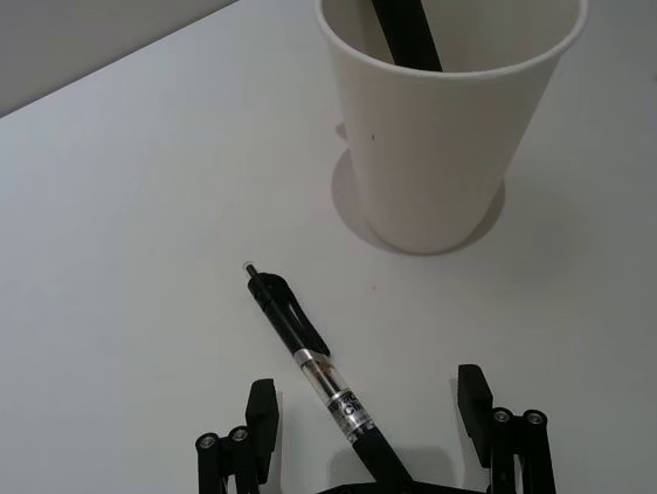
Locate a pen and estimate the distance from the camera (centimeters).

(311, 363), 19.2 centimeters

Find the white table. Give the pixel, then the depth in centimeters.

(112, 218), 24.6 centimeters

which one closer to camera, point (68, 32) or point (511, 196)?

point (511, 196)

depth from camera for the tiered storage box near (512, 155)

I can't see the tiered storage box here.

